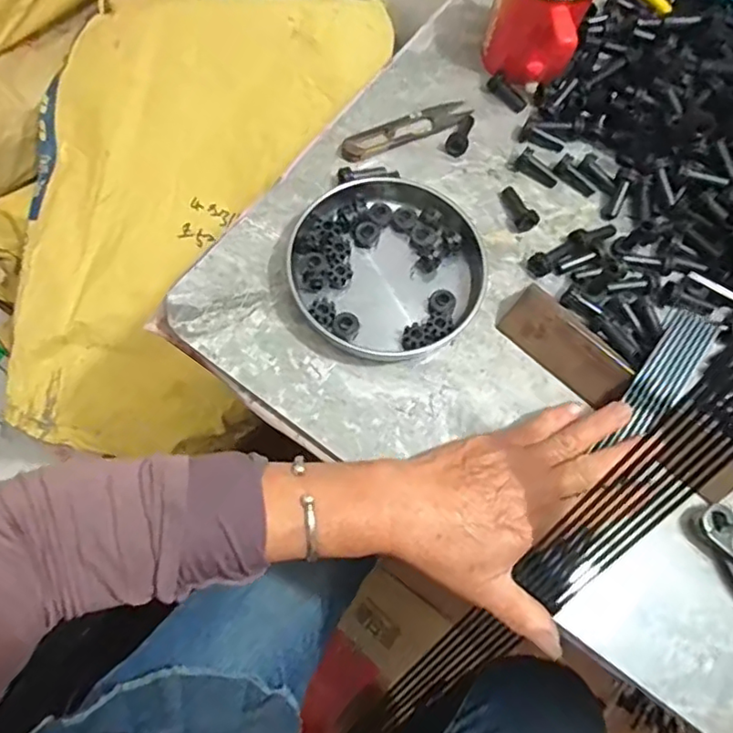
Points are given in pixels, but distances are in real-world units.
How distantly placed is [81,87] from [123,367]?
1.369 ft

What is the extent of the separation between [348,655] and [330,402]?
28.24 inches

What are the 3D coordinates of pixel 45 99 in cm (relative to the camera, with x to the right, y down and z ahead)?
(-51.0, -42.4, 89.0)

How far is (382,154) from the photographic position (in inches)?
18.78

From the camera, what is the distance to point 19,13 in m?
0.826

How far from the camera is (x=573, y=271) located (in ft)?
1.483

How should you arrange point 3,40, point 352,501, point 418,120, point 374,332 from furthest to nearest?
point 3,40 > point 418,120 > point 374,332 > point 352,501

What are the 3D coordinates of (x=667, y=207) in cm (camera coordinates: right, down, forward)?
(24.0, -12.8, 47.2)

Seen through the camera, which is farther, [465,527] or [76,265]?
[76,265]

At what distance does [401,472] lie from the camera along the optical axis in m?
0.358

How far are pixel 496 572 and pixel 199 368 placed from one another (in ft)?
1.965

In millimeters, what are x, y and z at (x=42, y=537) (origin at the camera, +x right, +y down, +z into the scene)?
(-165, 86, 297)

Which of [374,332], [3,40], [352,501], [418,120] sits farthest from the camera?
[3,40]

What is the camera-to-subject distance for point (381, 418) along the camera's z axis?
40.9cm

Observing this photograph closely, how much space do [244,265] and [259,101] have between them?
1.684ft

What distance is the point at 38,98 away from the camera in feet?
3.033

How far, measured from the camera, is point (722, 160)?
464mm

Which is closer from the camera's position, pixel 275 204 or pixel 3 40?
pixel 275 204

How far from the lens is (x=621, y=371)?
0.406 metres

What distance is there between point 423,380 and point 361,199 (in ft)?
0.496

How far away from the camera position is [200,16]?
2.672ft

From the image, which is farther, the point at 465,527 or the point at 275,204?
the point at 275,204

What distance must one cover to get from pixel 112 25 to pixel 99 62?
0.221 ft
